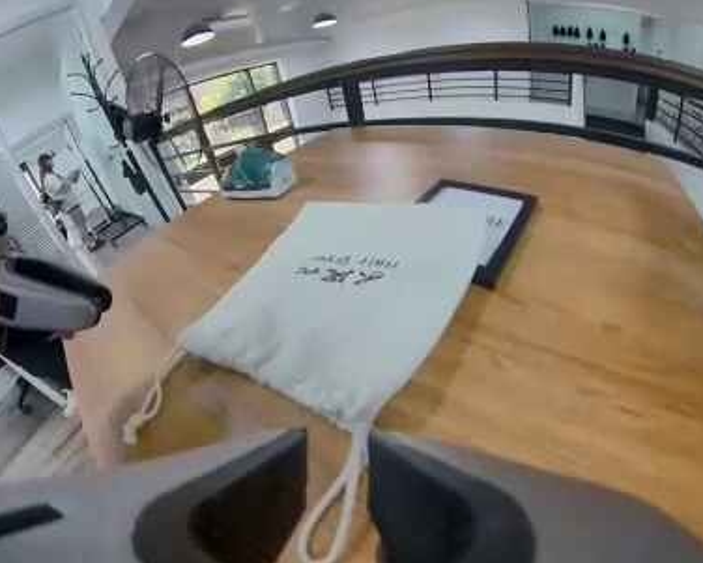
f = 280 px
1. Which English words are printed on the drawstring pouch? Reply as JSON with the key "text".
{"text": "Hair Dryer"}
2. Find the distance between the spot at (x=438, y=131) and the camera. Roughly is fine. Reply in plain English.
The image puts the spot at (x=438, y=131) at a depth of 72 cm.
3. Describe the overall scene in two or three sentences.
A wooden table in a bright, white-walled room holds a pale drawstring bag, a dark-framed sign and a teal and white object. Dark gripper jaws reach in from the bottom edge, and another gripper-like device is visible at the left. A black fan, a coat stand, railings and a person stand in the background.
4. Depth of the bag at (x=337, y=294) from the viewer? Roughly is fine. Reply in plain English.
The estimated depth of the bag at (x=337, y=294) from the camera is 26 cm.
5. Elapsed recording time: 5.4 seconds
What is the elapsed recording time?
5.4 seconds
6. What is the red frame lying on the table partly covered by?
The frame is black, not red; a cloth bag partly covers it.
